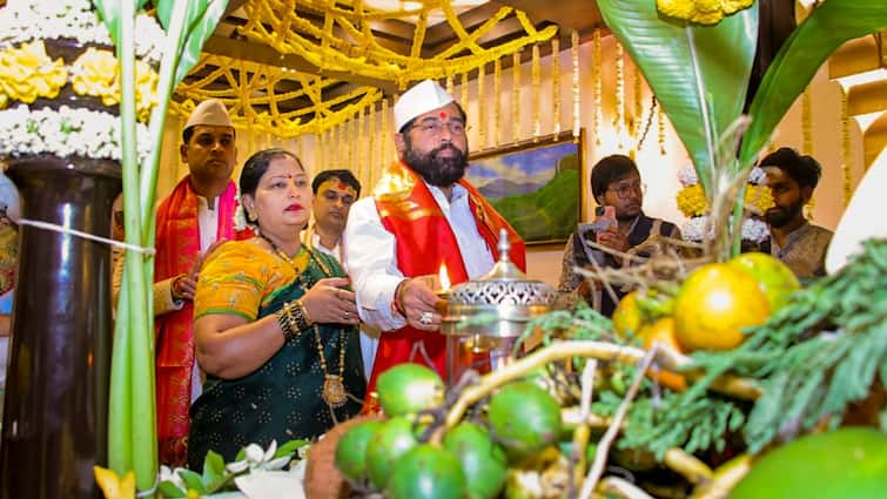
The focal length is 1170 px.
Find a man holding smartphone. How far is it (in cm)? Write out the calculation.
Location: (610, 231)
Edges: (586, 301), (633, 161)
Size in the image = sqrt((633 - 586)^2 + (301 - 161)^2) = 148 px
Physical size ≈ 56.7 cm
Depth = focal length * physical size / size in the image = 1170 * 56.7 / 148 = 448.2 cm
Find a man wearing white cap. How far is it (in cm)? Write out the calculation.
Location: (181, 265)
Edges: (163, 463), (213, 100)
Size in the image = sqrt((213 - 163)^2 + (463 - 100)^2) = 366 px
Physical size ≈ 134.6 cm
Depth = focal length * physical size / size in the image = 1170 * 134.6 / 366 = 430.3 cm
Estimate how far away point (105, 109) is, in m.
2.322
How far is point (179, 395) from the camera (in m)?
3.961
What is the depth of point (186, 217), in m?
4.342
